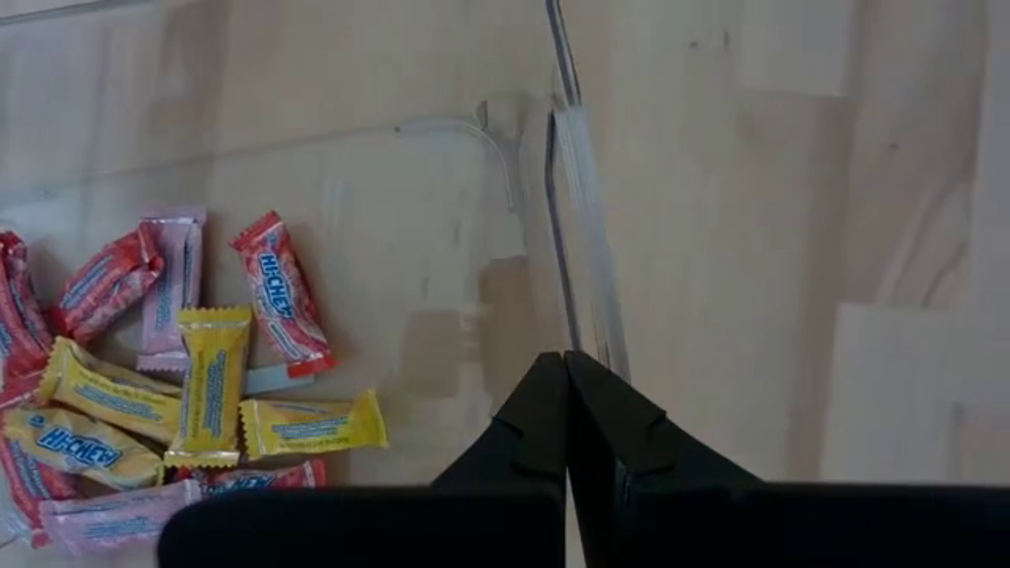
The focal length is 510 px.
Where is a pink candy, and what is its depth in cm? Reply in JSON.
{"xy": [174, 223], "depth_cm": 20.2}
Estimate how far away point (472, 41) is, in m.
0.20
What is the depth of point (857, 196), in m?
0.19
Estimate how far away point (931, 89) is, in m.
0.19
